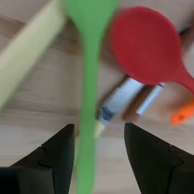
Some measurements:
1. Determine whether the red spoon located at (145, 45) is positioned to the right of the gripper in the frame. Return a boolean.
true
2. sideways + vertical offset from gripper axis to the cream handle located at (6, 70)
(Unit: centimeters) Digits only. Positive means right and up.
(-5.2, +3.7)
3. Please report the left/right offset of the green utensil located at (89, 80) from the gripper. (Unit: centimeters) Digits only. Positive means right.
-0.6
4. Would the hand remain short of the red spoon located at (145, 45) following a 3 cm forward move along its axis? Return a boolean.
false
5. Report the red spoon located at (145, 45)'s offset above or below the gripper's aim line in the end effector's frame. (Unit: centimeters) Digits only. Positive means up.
+4.9
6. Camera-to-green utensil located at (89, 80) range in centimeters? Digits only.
11.0
